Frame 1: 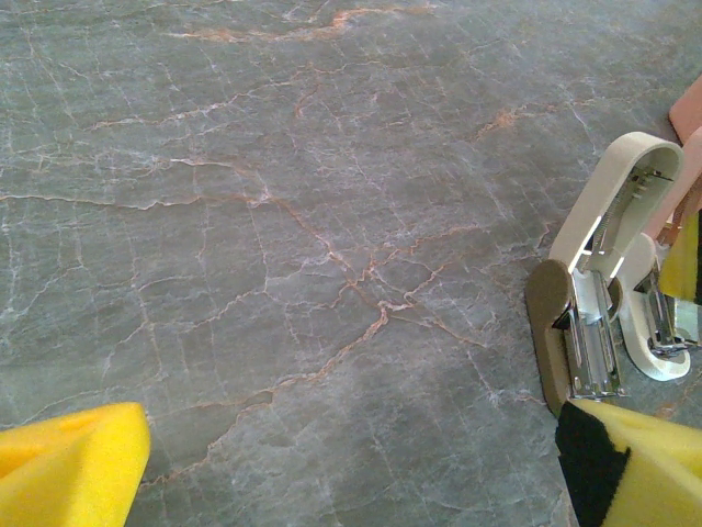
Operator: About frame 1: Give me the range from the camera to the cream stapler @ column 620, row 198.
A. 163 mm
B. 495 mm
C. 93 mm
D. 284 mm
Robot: A
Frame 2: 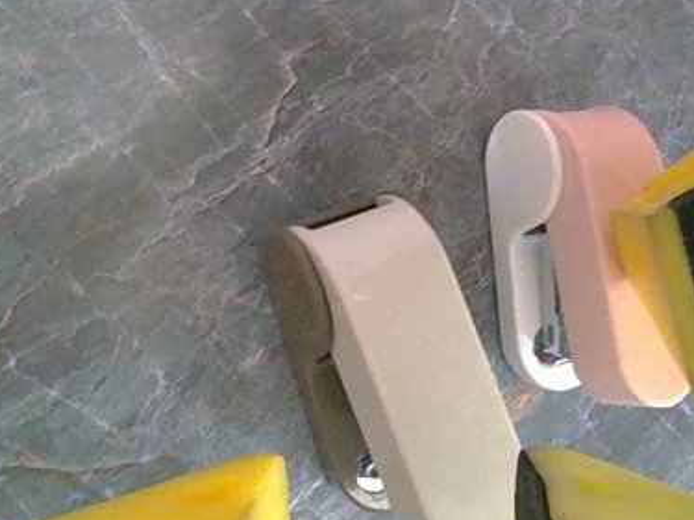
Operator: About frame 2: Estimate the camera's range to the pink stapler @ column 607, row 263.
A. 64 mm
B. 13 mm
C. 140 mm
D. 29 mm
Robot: C
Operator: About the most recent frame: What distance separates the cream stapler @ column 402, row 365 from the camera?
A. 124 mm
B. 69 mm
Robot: A
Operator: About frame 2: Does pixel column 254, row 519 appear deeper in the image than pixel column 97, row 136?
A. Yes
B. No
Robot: B
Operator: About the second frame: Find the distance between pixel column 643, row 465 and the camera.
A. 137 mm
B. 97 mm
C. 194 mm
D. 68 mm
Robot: C
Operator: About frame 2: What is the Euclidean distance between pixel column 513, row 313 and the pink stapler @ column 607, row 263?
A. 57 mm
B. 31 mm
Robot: B
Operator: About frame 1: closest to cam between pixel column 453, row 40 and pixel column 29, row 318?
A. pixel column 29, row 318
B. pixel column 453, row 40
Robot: A
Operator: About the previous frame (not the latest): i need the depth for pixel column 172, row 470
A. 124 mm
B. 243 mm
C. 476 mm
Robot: A
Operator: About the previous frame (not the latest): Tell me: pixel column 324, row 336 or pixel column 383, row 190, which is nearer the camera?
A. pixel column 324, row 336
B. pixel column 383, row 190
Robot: A
